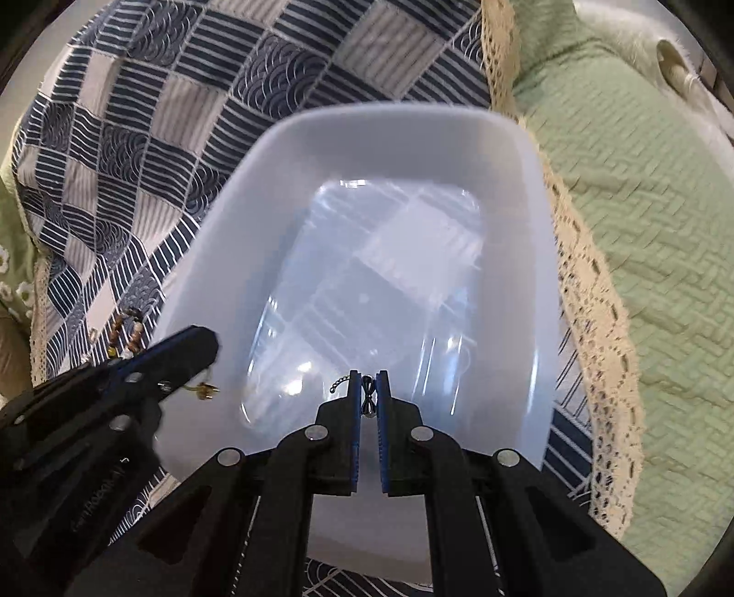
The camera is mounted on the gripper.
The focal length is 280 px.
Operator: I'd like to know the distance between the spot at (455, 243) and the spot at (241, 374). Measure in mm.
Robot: 186 mm
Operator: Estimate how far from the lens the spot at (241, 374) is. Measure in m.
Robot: 0.190 m
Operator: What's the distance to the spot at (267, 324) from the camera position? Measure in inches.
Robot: 8.1 in
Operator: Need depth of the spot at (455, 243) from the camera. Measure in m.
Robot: 0.202 m
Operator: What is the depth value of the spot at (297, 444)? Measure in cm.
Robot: 7.4 cm
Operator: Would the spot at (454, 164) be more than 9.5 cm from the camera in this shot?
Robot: Yes
